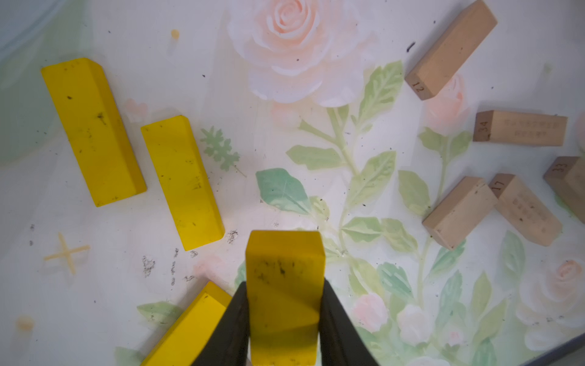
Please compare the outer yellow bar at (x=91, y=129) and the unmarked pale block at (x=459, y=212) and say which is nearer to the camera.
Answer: the outer yellow bar
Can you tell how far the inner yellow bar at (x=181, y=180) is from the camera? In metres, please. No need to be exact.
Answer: 0.15 m
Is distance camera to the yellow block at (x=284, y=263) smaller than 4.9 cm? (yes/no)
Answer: no
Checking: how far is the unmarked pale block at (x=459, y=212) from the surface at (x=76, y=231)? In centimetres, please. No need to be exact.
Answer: 31 cm
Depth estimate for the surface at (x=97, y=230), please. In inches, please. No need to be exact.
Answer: 6 in
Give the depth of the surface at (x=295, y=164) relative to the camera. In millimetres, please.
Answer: 173 mm
